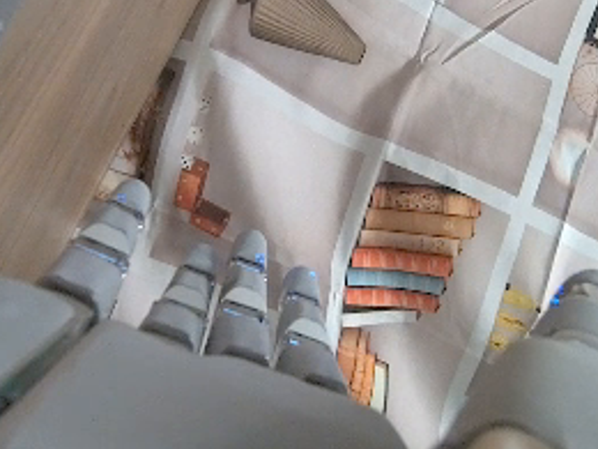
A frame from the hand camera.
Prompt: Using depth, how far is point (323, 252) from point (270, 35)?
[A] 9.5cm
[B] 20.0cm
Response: [B] 20.0cm

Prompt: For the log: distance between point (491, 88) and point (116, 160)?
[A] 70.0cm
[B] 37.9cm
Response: [B] 37.9cm

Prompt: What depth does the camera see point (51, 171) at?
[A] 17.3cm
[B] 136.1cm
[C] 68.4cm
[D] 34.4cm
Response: [D] 34.4cm

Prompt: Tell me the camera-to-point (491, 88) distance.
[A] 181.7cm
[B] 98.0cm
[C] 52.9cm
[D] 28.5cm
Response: [C] 52.9cm

